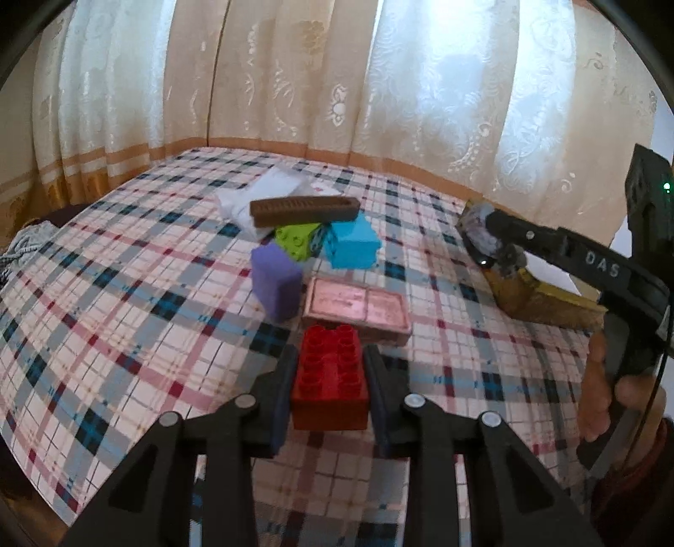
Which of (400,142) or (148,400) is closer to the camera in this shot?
(148,400)

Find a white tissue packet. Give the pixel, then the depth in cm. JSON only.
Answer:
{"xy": [276, 183], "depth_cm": 23.4}

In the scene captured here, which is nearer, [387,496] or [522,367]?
[387,496]

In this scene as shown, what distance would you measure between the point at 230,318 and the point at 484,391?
19.1 cm

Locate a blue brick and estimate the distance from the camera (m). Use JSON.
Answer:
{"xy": [351, 246], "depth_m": 0.213}

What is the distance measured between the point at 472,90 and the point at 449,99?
1.99 inches

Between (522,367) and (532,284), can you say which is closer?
(522,367)

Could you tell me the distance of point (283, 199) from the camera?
0.689ft

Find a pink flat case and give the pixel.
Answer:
(358, 305)

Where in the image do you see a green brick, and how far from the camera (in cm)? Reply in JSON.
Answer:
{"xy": [297, 242], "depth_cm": 21.1}

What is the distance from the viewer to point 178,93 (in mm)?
349

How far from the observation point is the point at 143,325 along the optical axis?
0.478 ft

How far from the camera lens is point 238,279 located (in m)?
0.20

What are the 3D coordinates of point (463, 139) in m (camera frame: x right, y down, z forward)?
(0.249, -0.277, 0.373)

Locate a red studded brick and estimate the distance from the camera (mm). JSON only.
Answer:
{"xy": [327, 391], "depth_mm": 91}

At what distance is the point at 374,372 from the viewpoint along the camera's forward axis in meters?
0.09

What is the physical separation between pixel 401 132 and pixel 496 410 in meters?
0.47

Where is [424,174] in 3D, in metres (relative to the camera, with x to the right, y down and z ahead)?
(0.190, -0.227, 0.454)

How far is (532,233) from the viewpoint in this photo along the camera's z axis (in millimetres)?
122

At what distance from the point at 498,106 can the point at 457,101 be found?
80 millimetres

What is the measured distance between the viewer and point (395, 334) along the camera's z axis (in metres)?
0.16

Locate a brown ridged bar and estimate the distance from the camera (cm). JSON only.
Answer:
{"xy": [303, 209], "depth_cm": 20.5}

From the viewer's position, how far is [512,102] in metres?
0.29
